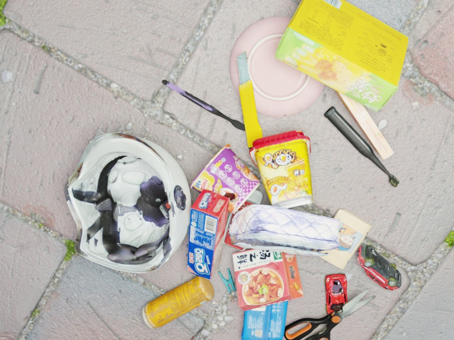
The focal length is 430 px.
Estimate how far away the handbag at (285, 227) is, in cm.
83.0
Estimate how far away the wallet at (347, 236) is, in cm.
91.8
